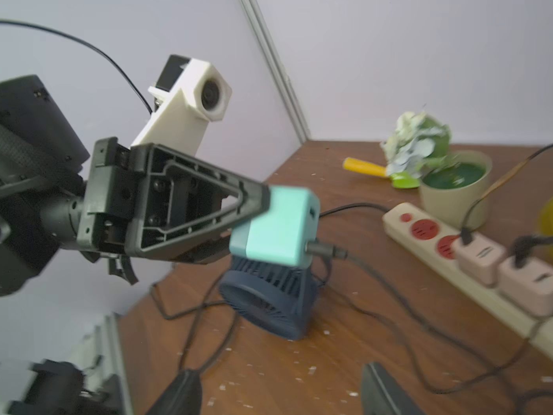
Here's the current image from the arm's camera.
the power strip at pixel (397, 219) approach depth from the fingertips ... 29.6 centimeters
sideways offset of the teal adapter at pixel (275, 225) from fingertips ... right by 0.3 centimeters
the teal adapter at pixel (275, 225) observed depth ... 15.2 centimeters
the power strip at pixel (397, 219) horizontal side vs hand ... right
